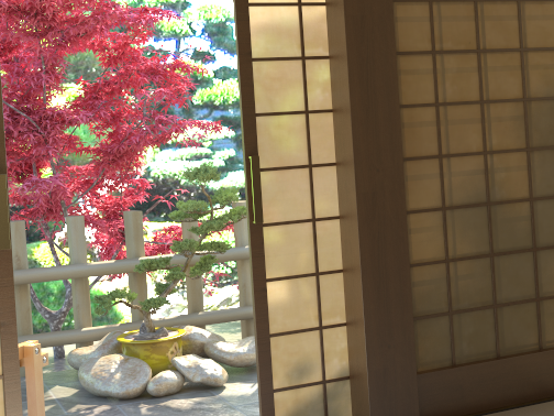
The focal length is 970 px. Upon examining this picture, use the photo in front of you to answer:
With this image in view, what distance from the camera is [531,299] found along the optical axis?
4860 millimetres

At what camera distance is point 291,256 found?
4.49m

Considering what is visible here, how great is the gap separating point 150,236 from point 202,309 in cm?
366

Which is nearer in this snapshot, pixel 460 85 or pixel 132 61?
pixel 460 85

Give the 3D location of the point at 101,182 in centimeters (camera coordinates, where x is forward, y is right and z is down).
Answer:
(784, -140, -21)

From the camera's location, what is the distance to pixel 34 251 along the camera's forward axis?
33.4ft

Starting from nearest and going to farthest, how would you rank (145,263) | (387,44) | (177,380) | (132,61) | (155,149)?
(387,44) → (177,380) → (145,263) → (132,61) → (155,149)

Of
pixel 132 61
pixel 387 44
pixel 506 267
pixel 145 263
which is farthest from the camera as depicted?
pixel 132 61

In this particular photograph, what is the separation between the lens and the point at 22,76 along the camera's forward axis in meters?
7.17

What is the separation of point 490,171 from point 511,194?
168 millimetres

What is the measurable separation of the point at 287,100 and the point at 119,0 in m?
6.39

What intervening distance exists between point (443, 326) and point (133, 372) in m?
2.09

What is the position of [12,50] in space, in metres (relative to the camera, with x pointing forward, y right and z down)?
(7.32, -1.99, -1.19)

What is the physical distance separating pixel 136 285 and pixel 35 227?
3.64m

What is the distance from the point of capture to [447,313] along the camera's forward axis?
4684mm

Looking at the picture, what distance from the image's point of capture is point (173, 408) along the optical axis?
5.55m

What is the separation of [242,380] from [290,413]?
158cm

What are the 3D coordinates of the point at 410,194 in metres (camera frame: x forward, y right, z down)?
(4.59, 0.63, -0.07)

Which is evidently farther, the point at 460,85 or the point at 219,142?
the point at 219,142

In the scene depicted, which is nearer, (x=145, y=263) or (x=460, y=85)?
(x=460, y=85)

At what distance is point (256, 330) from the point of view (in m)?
4.43

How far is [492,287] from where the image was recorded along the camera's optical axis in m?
4.78

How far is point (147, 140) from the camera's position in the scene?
23.5ft
